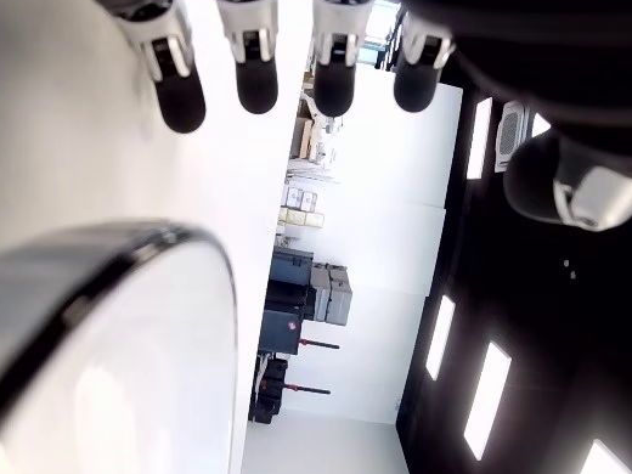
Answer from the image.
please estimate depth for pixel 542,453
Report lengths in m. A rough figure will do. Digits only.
2.5

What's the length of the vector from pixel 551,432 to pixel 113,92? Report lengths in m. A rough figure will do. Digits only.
3.0

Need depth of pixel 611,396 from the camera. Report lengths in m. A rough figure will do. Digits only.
2.1

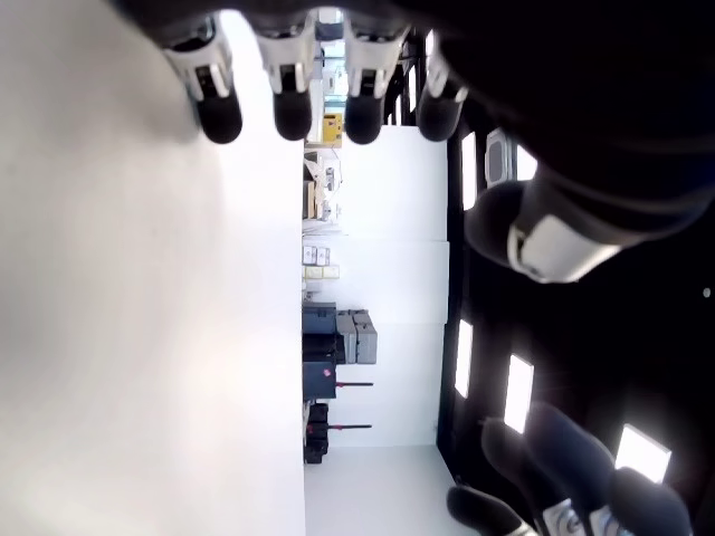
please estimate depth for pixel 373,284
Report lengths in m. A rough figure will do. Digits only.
4.3

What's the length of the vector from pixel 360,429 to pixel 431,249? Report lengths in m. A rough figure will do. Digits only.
1.9

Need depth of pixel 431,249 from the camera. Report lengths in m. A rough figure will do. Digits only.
4.2

